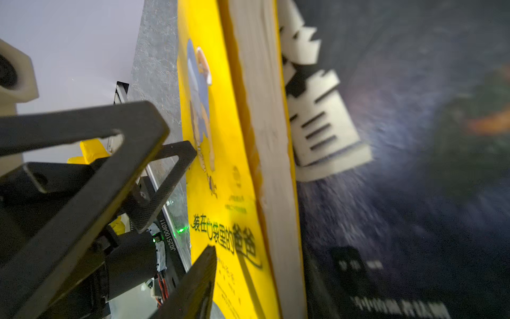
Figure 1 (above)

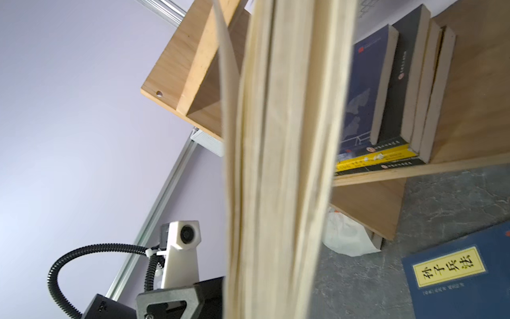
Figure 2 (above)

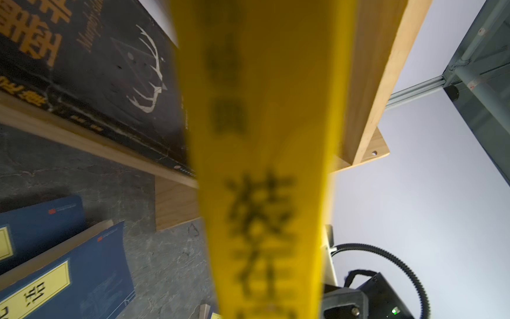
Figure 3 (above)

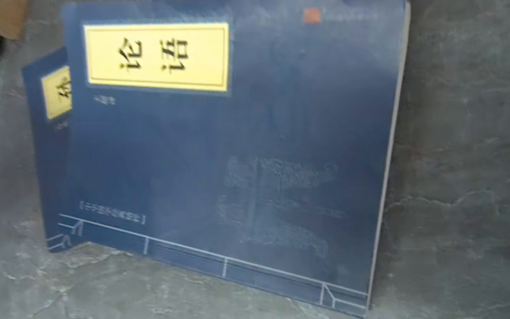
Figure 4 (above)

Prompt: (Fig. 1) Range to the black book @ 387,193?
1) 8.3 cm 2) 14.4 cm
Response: 1

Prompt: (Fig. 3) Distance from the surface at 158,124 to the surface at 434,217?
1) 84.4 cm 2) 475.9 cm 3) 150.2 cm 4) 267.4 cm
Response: 1

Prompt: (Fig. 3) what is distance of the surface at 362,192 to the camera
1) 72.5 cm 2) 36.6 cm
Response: 1

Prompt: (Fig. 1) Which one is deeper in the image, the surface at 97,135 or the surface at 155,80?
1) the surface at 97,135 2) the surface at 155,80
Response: 2

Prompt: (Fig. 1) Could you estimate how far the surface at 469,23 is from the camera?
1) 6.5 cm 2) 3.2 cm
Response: 1

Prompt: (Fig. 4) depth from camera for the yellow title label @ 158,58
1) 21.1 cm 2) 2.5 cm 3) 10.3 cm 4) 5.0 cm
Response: 1

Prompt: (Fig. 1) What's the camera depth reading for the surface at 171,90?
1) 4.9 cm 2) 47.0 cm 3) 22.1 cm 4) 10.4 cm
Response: 3

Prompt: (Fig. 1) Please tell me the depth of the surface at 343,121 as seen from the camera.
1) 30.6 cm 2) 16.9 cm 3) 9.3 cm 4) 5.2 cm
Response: 3

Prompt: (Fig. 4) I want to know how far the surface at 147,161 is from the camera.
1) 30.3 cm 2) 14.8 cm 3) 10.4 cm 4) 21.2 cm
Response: 4

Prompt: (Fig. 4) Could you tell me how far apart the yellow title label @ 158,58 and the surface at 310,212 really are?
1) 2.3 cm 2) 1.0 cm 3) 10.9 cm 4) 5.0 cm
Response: 3

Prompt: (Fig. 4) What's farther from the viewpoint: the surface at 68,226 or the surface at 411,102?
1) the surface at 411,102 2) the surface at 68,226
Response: 2

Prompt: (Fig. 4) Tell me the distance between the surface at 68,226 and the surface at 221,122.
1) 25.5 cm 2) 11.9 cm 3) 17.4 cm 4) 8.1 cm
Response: 2

